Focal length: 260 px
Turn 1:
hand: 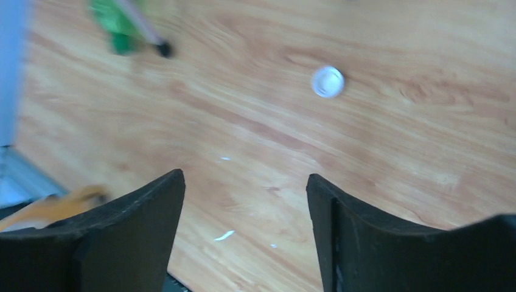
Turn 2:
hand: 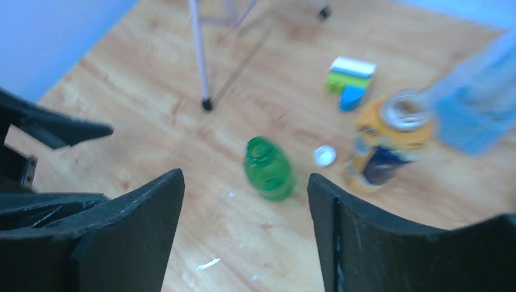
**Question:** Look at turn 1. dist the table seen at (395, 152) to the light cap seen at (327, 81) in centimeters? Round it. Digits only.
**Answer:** 10

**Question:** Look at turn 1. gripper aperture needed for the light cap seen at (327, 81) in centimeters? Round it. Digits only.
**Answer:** 3

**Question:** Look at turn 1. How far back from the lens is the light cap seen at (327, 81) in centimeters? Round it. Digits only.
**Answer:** 27

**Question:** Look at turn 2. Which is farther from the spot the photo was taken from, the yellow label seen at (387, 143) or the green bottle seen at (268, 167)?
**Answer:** green bottle

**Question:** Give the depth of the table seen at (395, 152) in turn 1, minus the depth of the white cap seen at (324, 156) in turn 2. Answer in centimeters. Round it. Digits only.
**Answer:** -15

